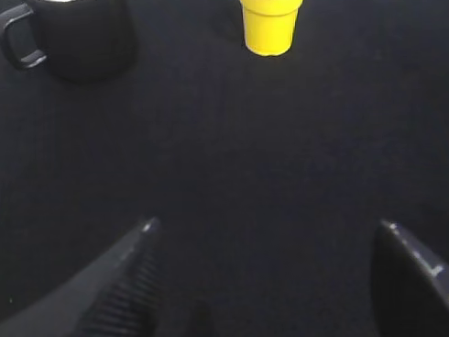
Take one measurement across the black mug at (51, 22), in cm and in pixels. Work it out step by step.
True size: about 10.5 cm
Opposite edges: (0, 38), (125, 1)
Size in the image = sqrt((125 - 0)^2 + (38 - 1)^2) = 130 px
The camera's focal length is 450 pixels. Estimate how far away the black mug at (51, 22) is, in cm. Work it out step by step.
Depth = focal length * true size / size in the image = 450 * 10.5 / 130 = 36.3 cm
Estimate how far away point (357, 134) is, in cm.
38.3
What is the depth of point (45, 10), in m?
0.364
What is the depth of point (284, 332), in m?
0.275
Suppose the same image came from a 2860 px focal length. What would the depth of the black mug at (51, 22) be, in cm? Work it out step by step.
Depth = focal length * true size / size in the image = 2860 * 10.5 / 130 = 231.0 cm
